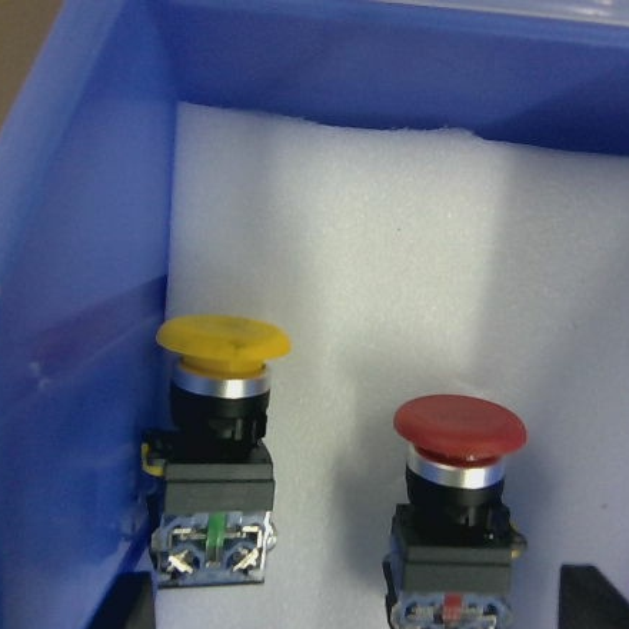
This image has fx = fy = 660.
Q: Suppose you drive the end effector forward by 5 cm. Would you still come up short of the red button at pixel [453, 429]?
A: nope
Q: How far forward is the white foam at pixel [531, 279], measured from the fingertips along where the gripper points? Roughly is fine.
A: 0.07 m
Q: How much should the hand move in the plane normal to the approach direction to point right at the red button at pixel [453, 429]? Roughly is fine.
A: right by 0.03 m and up by 0.03 m
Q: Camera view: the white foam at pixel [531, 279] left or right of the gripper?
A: right
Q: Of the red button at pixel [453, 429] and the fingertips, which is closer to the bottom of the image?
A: the fingertips
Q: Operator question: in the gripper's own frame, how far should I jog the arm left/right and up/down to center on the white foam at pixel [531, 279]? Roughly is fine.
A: right by 0.06 m and up by 0.07 m
